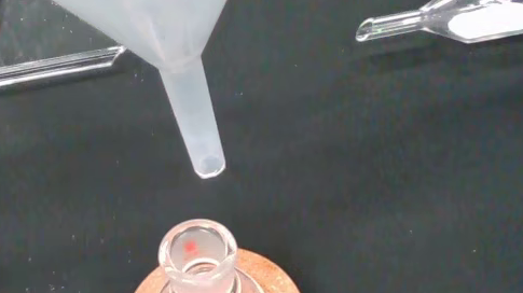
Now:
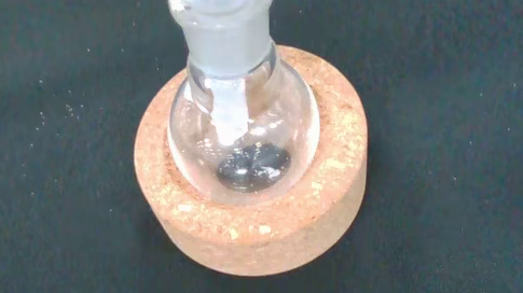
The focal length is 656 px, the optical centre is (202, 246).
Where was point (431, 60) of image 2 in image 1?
[369, 267]
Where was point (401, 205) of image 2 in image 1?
out of view
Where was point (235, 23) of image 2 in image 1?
[206, 276]
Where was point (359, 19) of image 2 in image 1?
[316, 222]
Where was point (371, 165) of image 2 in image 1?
out of view
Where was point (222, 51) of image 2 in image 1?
[196, 290]
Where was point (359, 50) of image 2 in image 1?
[314, 248]
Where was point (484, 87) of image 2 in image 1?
out of view
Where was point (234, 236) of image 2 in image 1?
out of view
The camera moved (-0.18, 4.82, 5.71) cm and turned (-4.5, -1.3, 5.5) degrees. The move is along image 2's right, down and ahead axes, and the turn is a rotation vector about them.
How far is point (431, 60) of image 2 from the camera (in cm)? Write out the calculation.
In image 1: (369, 267)
Lens distortion: small
Corrected for the turn = (369, 267) rotated by (4.5, 1.3, -5.5) degrees = (384, 199)
Shift in y = 199 - 60 = 139 px
Pixels from centre = 199 - 246 = -47 px
Depth = (focal length × move down - pixels from centre × move ahead) / shift = (656 × 4.82 - (-47) × 5.71) / 139 = (3161.92 - (-268.37)) / 139 = 3430.29 / 139 = 24.7 cm
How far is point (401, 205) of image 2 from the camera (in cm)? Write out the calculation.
In image 1: out of view, so can't triangulate
Estimated depth ≈ 23.1 cm
